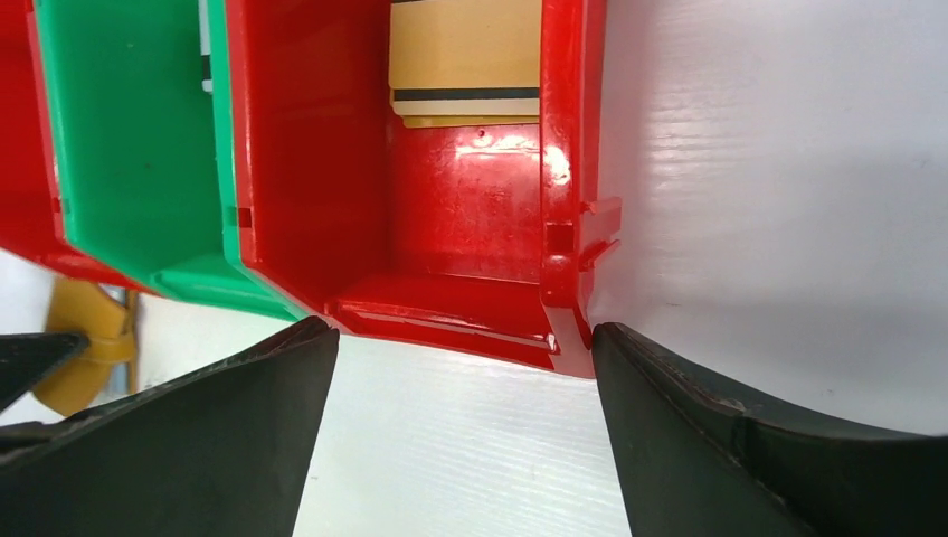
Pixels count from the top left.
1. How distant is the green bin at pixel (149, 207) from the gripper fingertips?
17.7 cm
